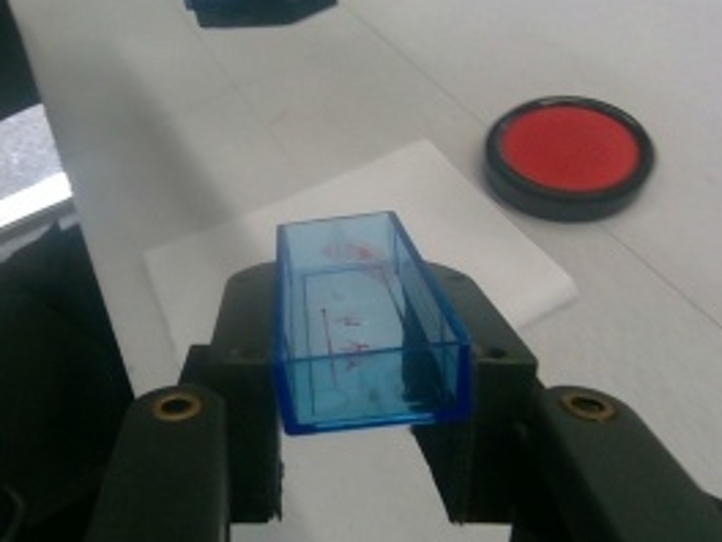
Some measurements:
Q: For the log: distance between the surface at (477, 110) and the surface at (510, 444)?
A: roughly 25.4 cm
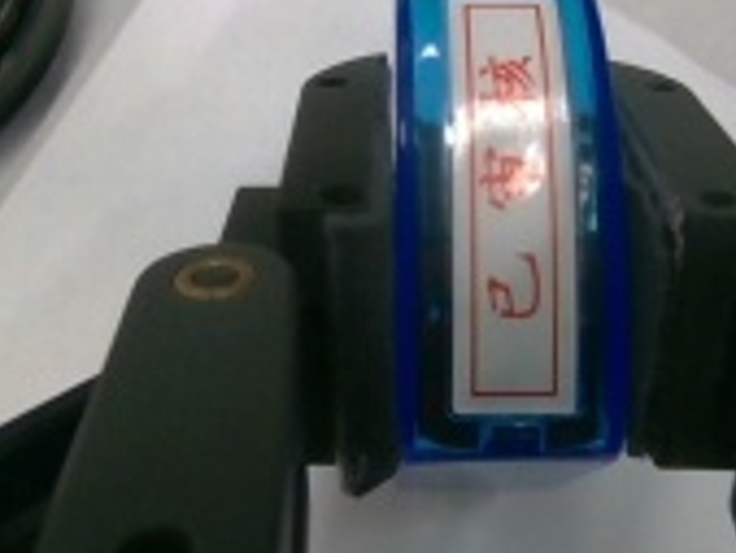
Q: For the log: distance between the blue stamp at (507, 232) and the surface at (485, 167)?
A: roughly 0.7 cm
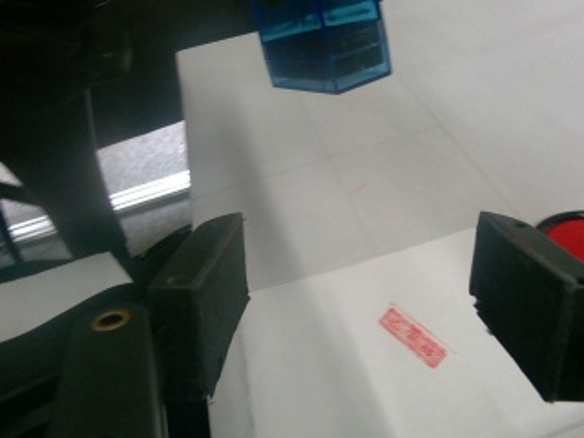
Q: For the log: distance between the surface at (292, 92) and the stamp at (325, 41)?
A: roughly 26.3 cm
